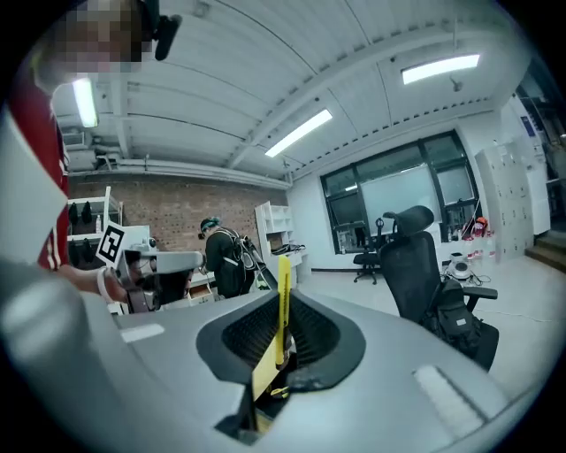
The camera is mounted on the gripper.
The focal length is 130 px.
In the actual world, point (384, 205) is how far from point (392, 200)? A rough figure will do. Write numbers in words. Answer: Twenty-one centimetres
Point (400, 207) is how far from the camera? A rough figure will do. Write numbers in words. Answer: Two hundred twenty-nine centimetres
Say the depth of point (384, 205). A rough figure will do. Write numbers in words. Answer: Two hundred fifty-two centimetres
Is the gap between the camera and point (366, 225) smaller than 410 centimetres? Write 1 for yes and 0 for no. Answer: 1
